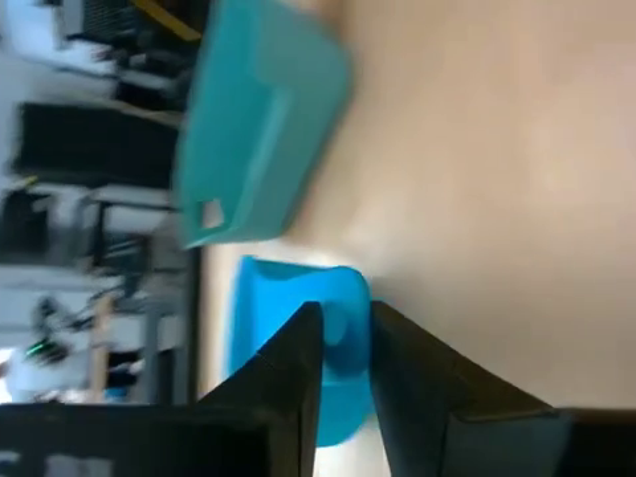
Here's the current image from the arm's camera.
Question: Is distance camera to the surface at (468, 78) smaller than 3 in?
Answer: No.

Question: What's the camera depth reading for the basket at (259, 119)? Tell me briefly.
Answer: Maybe 12.5 in.

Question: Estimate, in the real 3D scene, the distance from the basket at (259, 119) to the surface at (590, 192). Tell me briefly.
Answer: About 9.5 in.

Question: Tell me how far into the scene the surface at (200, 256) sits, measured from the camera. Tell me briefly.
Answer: Close to 18.6 in.

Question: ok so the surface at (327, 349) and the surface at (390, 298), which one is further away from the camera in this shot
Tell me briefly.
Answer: The surface at (390, 298) is further.

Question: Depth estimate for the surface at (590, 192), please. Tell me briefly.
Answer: Somewhere near 4.9 in.

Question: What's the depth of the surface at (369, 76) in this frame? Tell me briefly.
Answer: Close to 9.0 in.

